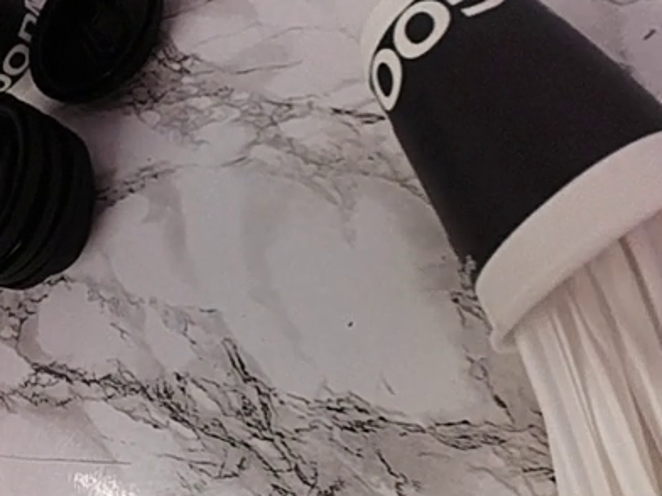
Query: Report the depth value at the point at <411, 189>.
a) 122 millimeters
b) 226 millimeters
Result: b)
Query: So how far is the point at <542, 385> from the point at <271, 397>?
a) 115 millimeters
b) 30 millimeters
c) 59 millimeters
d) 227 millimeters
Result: a)
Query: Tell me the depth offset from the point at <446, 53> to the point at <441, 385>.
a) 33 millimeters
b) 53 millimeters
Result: b)
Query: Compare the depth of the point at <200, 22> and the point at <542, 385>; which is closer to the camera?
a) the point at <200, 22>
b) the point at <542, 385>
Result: b)
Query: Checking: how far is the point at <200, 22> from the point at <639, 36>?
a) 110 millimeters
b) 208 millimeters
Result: b)
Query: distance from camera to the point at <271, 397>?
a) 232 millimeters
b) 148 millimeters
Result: a)
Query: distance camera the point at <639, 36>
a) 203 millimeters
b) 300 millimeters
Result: a)
